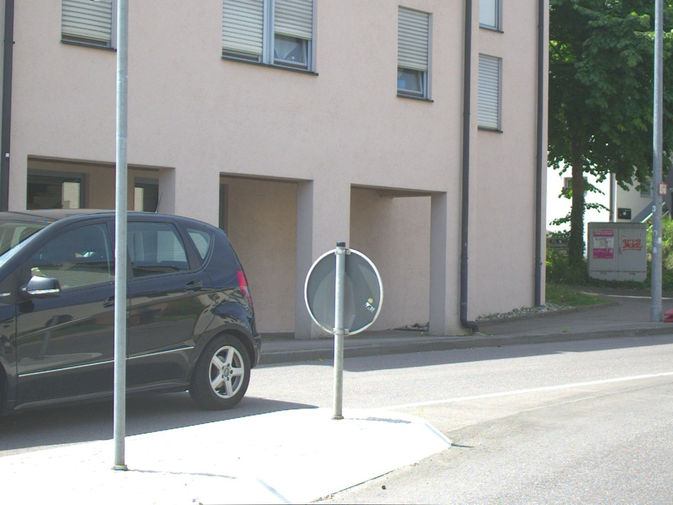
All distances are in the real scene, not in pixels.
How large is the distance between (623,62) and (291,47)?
1117cm

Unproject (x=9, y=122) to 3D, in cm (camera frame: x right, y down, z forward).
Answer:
(-373, -147, 1635)

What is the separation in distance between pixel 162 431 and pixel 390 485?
235 centimetres

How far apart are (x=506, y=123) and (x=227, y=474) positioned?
19.3 metres

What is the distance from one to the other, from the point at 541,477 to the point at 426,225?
1582cm

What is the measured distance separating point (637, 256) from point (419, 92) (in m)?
15.3

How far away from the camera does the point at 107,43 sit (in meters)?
17.5

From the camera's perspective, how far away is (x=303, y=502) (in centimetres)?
776

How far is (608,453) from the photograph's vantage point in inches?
388

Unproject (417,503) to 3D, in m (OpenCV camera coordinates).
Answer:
(0.45, 1.40, 8.10)

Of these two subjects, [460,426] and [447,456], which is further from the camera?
[460,426]

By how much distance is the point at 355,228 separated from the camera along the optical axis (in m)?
20.7

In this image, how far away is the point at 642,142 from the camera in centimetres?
3017

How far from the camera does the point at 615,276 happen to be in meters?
35.7

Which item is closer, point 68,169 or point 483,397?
point 483,397

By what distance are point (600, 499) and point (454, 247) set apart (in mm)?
14522

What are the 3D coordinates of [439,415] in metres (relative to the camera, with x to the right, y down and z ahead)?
(0.82, 1.30, 11.54)

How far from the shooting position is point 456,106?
22.4 metres

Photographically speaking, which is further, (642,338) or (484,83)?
(484,83)

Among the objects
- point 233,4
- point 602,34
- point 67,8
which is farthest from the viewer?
point 602,34

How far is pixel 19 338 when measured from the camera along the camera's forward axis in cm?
974

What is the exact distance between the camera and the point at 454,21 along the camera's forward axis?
884 inches

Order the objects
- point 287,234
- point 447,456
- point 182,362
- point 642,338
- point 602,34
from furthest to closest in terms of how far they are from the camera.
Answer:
point 602,34 > point 287,234 > point 642,338 > point 182,362 > point 447,456
